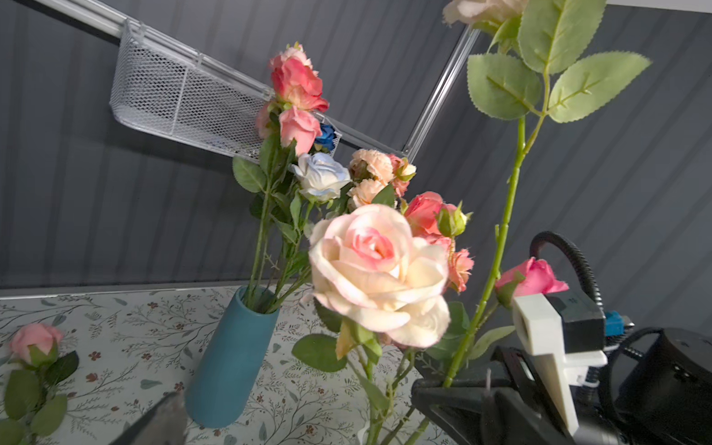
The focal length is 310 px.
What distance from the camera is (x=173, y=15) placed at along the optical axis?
1.575 feet

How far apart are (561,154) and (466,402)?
0.706 meters

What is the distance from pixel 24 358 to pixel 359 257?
0.550m

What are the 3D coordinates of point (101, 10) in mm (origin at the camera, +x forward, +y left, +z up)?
(415, 360, 278)

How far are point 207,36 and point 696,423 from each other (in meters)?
0.709

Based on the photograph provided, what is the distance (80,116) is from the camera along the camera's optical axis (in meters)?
0.464

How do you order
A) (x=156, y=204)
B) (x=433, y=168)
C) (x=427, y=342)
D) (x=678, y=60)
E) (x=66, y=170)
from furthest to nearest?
(x=433, y=168) → (x=678, y=60) → (x=156, y=204) → (x=66, y=170) → (x=427, y=342)

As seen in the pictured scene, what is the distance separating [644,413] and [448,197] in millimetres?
730

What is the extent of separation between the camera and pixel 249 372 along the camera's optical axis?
0.451 metres

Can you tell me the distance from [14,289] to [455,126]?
1064 millimetres

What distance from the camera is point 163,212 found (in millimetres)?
622

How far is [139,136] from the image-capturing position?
20.85 inches

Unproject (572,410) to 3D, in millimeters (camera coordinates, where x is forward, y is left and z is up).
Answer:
(219, -150, -123)

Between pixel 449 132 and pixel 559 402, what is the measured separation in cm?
82.1

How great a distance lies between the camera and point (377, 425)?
28.2 centimetres

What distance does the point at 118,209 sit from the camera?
0.563 meters

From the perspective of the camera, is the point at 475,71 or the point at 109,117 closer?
the point at 475,71

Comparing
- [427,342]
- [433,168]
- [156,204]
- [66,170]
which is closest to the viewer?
[427,342]

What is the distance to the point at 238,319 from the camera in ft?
1.378

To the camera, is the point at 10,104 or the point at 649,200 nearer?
the point at 10,104

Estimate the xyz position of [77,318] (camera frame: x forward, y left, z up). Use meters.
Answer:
(0.505, 0.496, -0.160)

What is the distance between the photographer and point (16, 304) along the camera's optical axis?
47.2 centimetres
